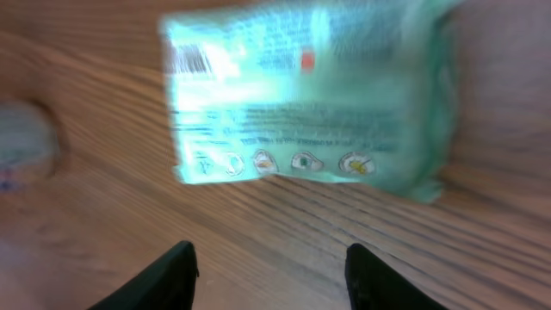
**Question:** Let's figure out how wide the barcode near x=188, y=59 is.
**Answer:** Approximately 1.2 centimetres.

